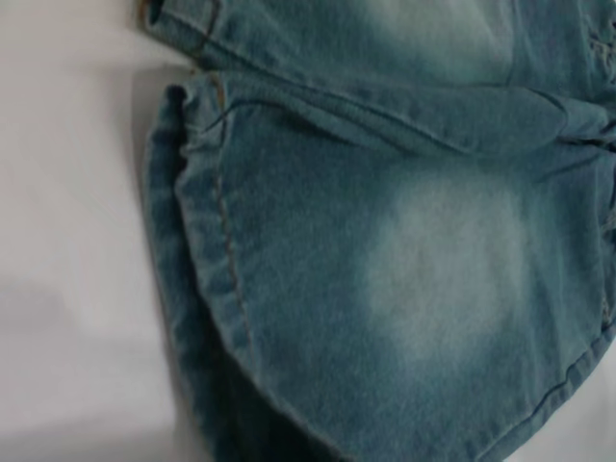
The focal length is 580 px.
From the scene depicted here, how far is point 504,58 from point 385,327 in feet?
0.667

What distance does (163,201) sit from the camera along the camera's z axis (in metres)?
0.169

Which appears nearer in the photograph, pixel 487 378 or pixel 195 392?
pixel 195 392

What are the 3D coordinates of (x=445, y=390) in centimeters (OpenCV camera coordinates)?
(6.7, 7.3, 27.6)

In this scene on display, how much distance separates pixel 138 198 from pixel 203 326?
4.3cm

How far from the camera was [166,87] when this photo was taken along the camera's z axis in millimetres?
164

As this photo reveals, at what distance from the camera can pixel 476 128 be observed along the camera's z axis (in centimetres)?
26.9

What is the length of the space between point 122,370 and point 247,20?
0.376ft

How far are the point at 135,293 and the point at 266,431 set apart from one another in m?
0.065

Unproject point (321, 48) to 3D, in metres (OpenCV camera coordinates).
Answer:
(0.008, -0.074, 0.234)

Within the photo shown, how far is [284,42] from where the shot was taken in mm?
211

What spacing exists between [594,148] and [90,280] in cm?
37.1

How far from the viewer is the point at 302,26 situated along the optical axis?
22.7 cm

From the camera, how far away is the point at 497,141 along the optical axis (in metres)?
0.281

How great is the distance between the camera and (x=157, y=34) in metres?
0.175

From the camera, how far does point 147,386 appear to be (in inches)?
6.57

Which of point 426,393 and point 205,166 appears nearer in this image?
point 205,166

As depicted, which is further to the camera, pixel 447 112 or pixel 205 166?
pixel 447 112

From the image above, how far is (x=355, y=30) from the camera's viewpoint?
25.1 cm

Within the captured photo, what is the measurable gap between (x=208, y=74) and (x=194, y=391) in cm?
9.4

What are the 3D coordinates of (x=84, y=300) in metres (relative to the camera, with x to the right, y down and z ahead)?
(-0.057, 0.018, 0.155)
